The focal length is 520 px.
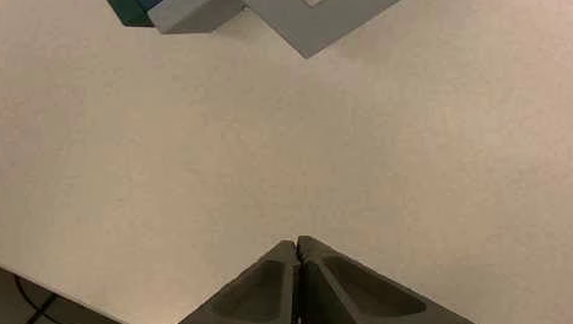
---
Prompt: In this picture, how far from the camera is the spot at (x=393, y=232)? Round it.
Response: ~29cm

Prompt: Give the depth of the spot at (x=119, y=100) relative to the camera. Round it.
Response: ~29cm

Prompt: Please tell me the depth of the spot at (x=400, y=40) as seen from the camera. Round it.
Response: ~27cm

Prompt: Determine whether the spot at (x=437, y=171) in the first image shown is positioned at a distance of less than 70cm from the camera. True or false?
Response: true

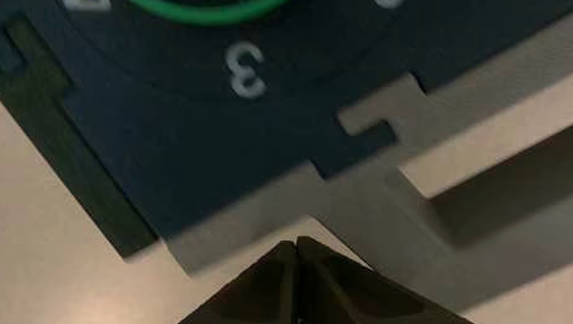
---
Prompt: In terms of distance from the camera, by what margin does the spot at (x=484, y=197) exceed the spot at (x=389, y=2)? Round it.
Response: ~2cm

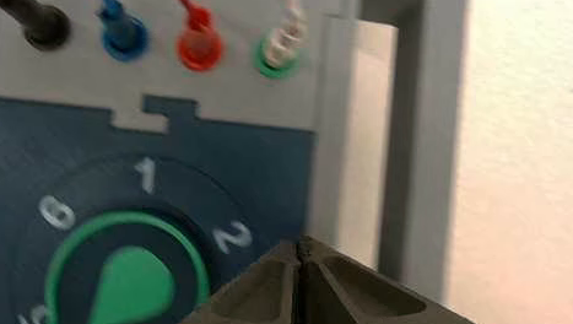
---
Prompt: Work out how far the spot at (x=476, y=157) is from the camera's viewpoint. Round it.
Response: ~26cm

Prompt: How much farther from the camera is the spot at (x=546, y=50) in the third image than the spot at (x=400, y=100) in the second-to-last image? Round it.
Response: 17cm

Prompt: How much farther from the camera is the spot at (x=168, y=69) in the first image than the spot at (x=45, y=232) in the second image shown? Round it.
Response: 7cm

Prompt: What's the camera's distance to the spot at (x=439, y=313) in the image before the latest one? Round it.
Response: ~9cm

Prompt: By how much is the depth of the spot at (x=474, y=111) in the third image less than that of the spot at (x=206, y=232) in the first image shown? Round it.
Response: 4cm

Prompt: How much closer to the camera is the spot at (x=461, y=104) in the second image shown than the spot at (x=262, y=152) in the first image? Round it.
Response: 19cm

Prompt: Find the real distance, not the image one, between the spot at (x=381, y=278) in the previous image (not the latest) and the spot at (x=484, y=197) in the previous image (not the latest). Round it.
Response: ~3cm

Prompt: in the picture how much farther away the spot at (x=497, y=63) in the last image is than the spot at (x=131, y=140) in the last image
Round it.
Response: ~11cm

